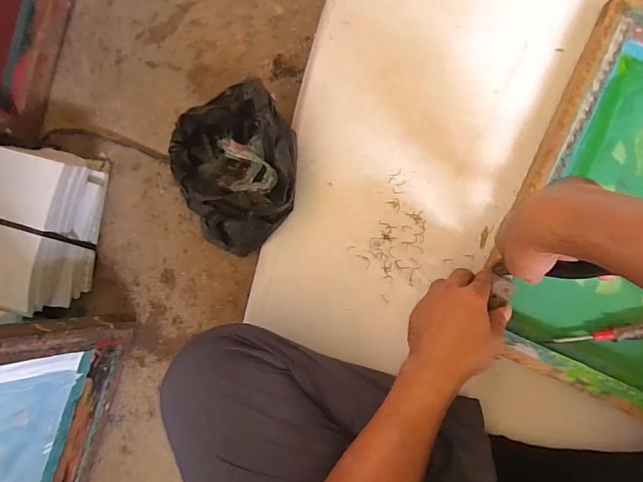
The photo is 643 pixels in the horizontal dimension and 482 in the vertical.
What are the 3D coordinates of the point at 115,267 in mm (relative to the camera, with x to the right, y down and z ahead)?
(-304, 38, 592)

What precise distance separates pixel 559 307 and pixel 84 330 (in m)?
0.60

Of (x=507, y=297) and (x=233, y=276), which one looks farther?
(x=233, y=276)

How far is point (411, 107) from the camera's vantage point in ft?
1.70

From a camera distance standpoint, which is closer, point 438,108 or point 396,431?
point 396,431

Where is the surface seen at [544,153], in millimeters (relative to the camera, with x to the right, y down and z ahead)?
(270, -106, 489)

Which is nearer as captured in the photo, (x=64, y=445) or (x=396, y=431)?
(x=396, y=431)

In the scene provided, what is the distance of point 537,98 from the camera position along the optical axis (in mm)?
512

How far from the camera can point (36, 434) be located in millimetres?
516

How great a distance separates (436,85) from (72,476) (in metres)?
0.72

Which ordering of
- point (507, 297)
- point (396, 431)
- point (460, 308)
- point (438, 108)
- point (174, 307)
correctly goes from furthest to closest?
1. point (174, 307)
2. point (438, 108)
3. point (507, 297)
4. point (460, 308)
5. point (396, 431)

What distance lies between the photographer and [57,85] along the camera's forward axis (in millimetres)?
575

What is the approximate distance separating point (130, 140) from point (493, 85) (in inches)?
19.93

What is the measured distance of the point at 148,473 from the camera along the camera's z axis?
0.58 meters

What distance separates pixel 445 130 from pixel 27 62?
0.57 m

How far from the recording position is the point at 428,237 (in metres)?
0.52

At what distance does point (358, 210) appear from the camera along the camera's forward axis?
527mm

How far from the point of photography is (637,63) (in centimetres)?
50.2

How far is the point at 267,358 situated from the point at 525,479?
0.39 m

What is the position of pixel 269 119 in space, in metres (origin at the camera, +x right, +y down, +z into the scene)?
(-0.058, -0.138, 0.455)

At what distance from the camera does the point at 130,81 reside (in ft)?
1.88

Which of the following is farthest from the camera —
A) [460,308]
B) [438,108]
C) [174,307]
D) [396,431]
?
[174,307]

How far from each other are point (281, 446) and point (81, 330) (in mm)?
290
